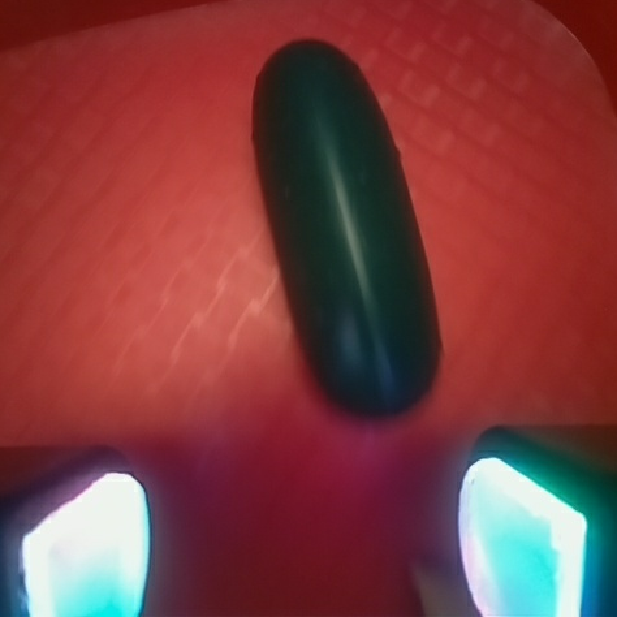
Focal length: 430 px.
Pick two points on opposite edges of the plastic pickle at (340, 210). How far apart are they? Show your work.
Real size ≈ 8.0 cm
Opposite edges: (299, 40), (390, 416)
Size in pixels = √((390 − 299)² + (416 − 40)²) = 387 px
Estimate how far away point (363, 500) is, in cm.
9.3
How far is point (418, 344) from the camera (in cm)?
8.2
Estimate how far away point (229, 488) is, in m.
0.092
